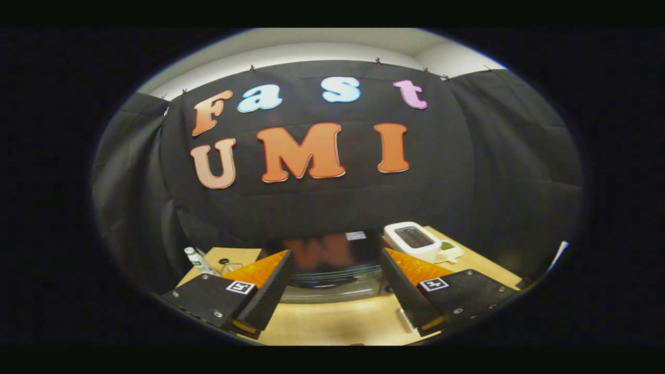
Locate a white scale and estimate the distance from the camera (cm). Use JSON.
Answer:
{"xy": [415, 240], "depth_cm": 46.7}

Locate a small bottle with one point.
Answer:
(197,259)

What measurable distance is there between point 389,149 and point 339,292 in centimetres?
65.9

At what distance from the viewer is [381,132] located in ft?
2.269

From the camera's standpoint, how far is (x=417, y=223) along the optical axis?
79.9 cm

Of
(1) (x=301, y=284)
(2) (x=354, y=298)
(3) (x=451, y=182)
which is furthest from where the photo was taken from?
(3) (x=451, y=182)

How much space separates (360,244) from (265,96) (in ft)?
2.603

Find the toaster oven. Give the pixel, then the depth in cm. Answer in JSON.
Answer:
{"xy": [333, 265], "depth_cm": 35.5}

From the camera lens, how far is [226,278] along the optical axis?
0.074 m

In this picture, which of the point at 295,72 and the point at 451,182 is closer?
the point at 295,72

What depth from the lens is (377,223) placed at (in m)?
0.771

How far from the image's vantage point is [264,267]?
10.9 cm

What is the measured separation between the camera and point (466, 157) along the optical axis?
0.764m

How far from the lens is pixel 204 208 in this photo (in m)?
0.686

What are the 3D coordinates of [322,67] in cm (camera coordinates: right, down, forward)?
(-7.0, -71.0, 60.7)

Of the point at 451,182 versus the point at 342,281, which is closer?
the point at 342,281

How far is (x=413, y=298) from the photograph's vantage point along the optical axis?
2.77 inches

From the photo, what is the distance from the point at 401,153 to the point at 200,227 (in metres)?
1.138

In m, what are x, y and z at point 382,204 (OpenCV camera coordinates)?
(0.207, 0.058, 0.755)

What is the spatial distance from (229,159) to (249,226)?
368mm

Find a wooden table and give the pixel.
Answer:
(337, 322)
